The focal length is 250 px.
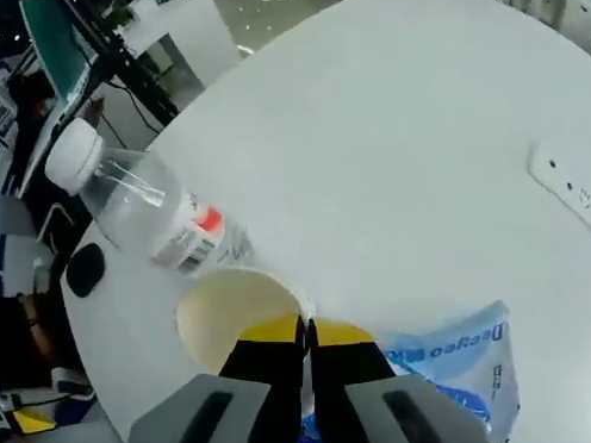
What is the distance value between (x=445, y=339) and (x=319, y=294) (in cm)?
10.2

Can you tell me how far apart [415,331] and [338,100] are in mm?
253

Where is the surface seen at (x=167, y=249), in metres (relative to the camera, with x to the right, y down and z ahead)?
(-0.073, 0.017, 0.129)

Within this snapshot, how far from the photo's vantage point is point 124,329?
0.232m

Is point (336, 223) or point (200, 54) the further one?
point (200, 54)

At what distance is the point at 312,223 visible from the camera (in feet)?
0.718

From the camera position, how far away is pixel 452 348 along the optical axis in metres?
0.130

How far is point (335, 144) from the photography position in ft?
0.802

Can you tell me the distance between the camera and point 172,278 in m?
0.239

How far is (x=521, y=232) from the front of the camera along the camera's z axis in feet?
0.514

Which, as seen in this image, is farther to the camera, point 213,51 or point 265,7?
point 265,7

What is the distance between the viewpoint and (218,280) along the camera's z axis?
119mm

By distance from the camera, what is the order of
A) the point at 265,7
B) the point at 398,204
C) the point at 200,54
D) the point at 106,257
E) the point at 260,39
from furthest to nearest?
the point at 265,7, the point at 260,39, the point at 200,54, the point at 106,257, the point at 398,204

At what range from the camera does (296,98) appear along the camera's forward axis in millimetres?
289

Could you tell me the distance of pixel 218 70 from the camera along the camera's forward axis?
1543mm

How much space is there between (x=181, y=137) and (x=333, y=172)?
0.234 metres

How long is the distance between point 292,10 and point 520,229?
10.053ft

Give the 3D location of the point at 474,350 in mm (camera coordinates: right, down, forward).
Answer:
(123, 93, 125)

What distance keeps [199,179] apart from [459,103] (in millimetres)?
320

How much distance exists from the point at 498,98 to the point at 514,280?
0.226 meters

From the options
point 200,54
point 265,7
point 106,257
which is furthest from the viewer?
point 265,7

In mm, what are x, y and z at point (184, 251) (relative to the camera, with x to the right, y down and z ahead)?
(-66, 19, 139)
